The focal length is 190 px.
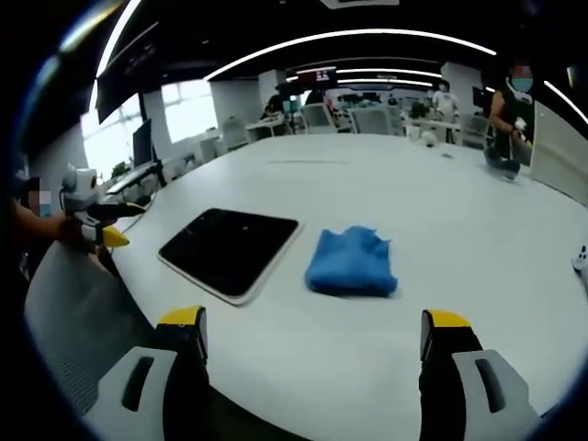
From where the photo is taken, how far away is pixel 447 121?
8.140ft

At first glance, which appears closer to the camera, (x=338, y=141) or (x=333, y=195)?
(x=333, y=195)

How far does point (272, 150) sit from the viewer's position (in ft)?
2.750

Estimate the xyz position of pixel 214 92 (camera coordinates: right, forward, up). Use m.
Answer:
(-2.762, 4.362, 4.024)

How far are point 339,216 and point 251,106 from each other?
6.885 m

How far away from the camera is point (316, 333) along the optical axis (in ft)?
0.509

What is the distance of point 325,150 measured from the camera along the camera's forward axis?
2.339ft

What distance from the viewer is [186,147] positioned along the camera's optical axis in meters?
4.083

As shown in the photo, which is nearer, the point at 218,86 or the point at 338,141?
the point at 338,141

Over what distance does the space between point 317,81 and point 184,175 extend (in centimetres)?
267.1

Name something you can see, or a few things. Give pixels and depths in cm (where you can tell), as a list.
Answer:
- dark rectangular mirror [228, 249]
- crumpled blue cleaning cloth [351, 261]: 19.3 cm
- white table [442, 220]: 26.3 cm

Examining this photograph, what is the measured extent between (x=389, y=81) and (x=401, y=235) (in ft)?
20.430

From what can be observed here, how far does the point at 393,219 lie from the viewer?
28.4cm

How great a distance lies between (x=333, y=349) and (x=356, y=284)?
0.066 m

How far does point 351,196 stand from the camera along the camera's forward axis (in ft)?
1.196

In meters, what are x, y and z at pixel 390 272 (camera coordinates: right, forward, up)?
(0.087, 0.183, -0.049)

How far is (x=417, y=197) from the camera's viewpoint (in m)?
0.331

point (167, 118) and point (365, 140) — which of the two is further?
point (167, 118)
